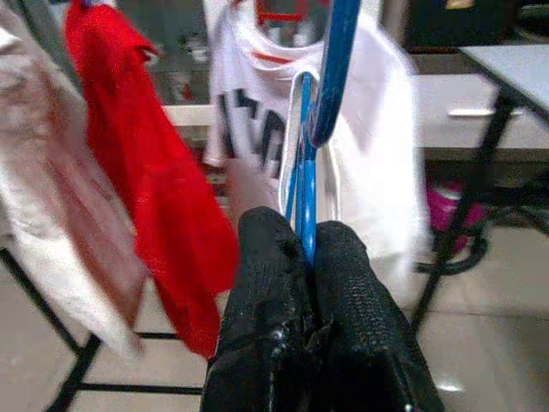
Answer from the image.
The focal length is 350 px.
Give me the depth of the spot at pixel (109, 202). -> About 507 mm.
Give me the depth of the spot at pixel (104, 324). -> About 440 mm.
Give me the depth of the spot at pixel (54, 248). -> About 402 mm.
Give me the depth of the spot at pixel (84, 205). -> About 460 mm.
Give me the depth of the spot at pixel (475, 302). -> About 994 mm.
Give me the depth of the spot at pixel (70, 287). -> About 419 mm.
